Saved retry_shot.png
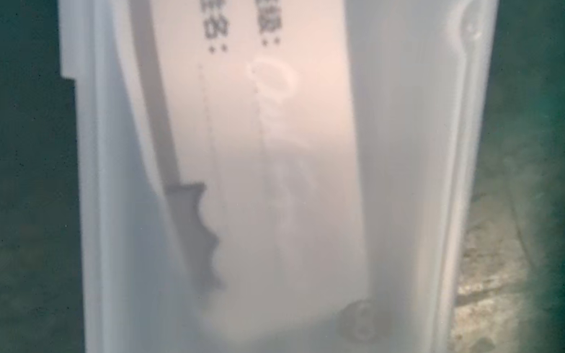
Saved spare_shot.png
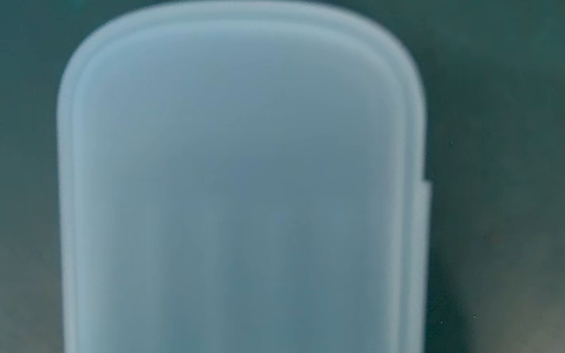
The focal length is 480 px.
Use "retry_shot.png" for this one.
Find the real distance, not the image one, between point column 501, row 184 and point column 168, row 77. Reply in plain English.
I'd say 3.0 in.
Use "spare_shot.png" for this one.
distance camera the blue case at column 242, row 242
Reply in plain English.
The camera is 4.3 in from the blue case at column 242, row 242.
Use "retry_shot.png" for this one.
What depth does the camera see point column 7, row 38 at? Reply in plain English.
I'd estimate 3.9 in.
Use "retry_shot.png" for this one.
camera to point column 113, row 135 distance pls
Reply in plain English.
Depth: 3.5 in.
